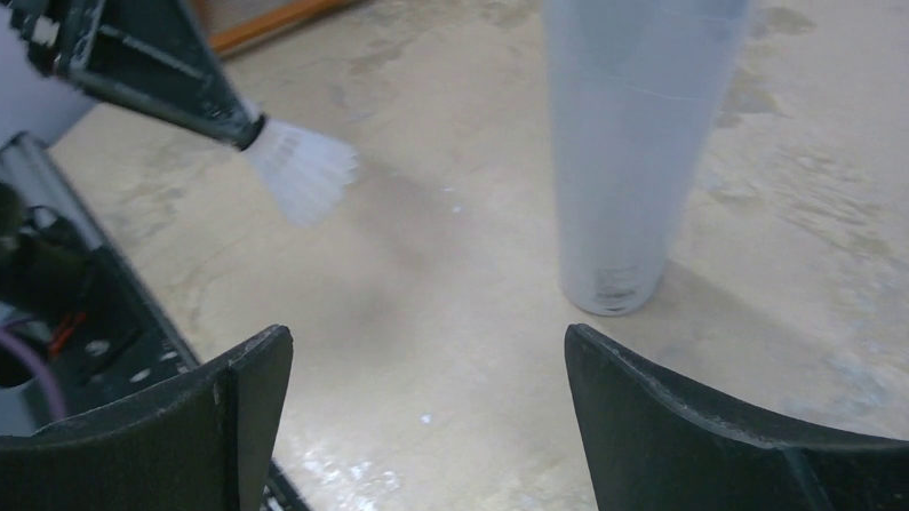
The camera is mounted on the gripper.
Suppose you trimmed away the left half of the picture. Would most of the shuttlecock remain?
=> no
If I crop the image to keep only what lies right of the gripper, will the shuttlecock still be in the crop?
=> no
Rotate the picture 90 degrees anticlockwise: which edge, bottom or top, is the white-silver tube now closer to?
=> top
Making a collage where they overlap and the real depth order is kept, which of the white-silver tube or the shuttlecock goes in front?
=> the white-silver tube
If the gripper's shell got scuffed by the white-silver tube, which side, right or left in the camera's view, would the scuff most likely be on?
=> right
